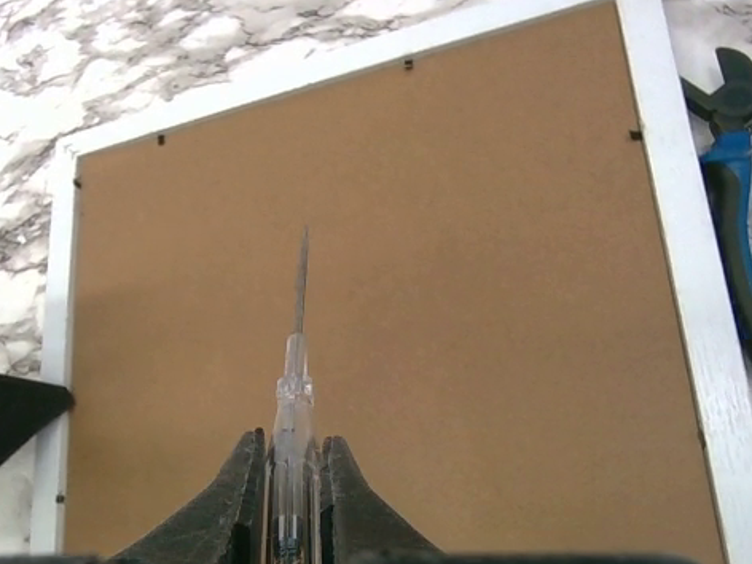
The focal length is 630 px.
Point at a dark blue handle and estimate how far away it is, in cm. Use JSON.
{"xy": [727, 166], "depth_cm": 25.9}
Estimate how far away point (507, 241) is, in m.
0.28
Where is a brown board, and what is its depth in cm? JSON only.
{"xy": [497, 344], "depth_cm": 27.9}
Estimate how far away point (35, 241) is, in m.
0.42
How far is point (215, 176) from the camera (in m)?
0.35
